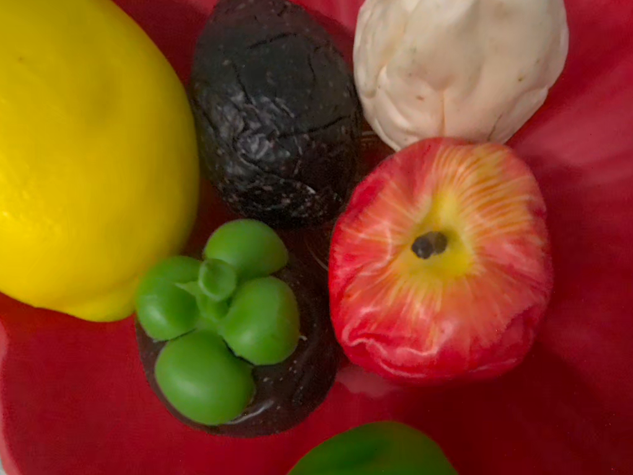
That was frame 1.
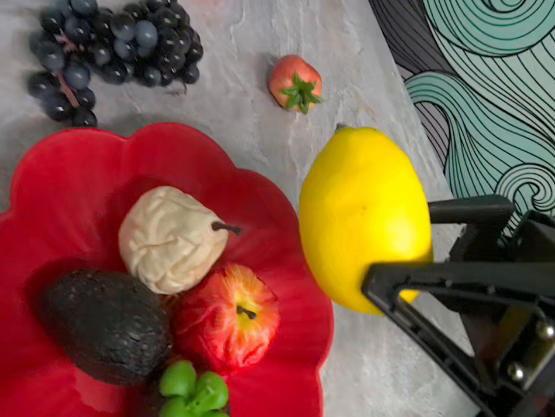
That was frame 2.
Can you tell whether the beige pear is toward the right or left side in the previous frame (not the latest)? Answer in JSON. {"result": "right"}
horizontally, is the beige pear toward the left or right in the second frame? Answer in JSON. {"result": "left"}
